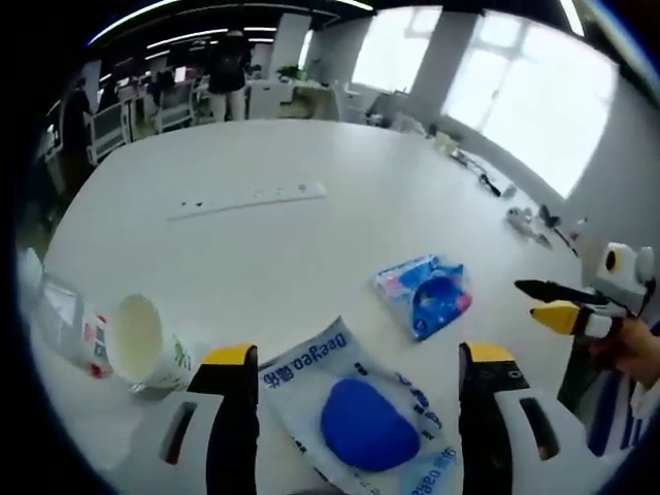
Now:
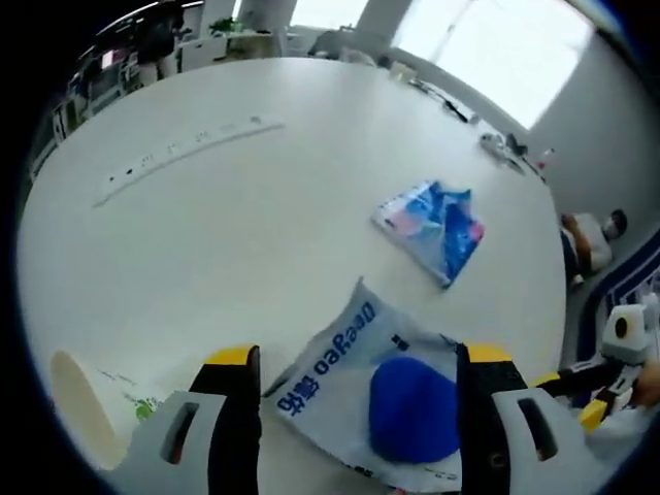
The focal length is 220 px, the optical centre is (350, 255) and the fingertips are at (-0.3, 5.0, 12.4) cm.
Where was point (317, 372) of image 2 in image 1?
[294, 366]
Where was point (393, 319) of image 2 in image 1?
[359, 351]
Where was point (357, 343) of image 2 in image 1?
[327, 358]
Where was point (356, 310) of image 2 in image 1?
[331, 336]
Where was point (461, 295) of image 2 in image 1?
[428, 352]
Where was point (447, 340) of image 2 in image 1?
[401, 379]
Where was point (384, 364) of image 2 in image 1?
[343, 380]
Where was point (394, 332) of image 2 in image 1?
[357, 360]
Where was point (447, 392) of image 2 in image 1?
[394, 417]
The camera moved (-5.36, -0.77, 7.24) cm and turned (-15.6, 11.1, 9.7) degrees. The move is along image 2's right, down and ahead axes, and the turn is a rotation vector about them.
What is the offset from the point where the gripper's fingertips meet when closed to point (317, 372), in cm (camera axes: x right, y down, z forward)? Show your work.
Match in image 1: (294, 366)
Lens distortion: too large to triangulate
Estimated depth ≈ 11.8 cm
Right of the camera ≈ -2.0 cm
Down from the camera ≈ 7.1 cm
Offset = (right, down, depth) − fingertips = (-2.0, 7.1, 11.8) − (-0.3, 5.0, 12.4) = (-1.7, 2.1, -0.6) cm
Between the fingers? no
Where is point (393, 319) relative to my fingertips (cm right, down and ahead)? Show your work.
Match in image 1: (359, 351)
Lens distortion: small
Without the rotation = (359, 351) rotated by (15.6, -11.1, -9.7) degrees = (327, 287)
Parallax in x = 327 − 393 = -66 px
Pixels from centre = 327 − 350 = -23 px
Depth = (focal length × move right − pixels from centre × move ahead) ÷ parallax = (220 × (-5.36) − (-23) × 7.24) ÷ (-66) = (-1179.2 − (-166.52)) ÷ (-66) = -1012.68 ÷ (-66) = 15.3 cm
Right of the camera ≈ 3.1 cm
Down from the camera ≈ 4.7 cm
Offset = (right, down, depth) − fingertips = (3.1, 4.7, 15.3) − (-0.3, 5.0, 12.4) = (3.4, -0.3, 2.9) cm
Between the fingers? no
